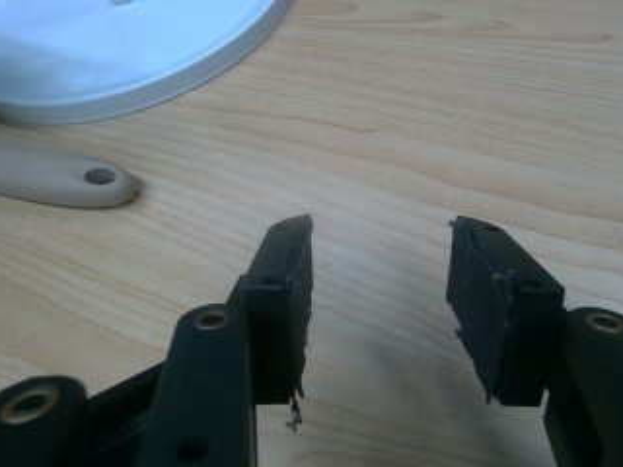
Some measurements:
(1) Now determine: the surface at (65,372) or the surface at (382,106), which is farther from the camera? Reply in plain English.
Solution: The surface at (382,106) is more distant.
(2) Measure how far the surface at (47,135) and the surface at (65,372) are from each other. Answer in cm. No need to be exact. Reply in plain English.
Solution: ~14 cm
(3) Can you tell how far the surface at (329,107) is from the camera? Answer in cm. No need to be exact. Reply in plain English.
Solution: Depth: 20 cm.
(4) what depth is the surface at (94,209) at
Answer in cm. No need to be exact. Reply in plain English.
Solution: The depth is 19 cm.
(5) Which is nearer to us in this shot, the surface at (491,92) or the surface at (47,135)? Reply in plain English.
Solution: Looks like the surface at (491,92).
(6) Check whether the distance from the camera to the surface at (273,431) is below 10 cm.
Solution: no
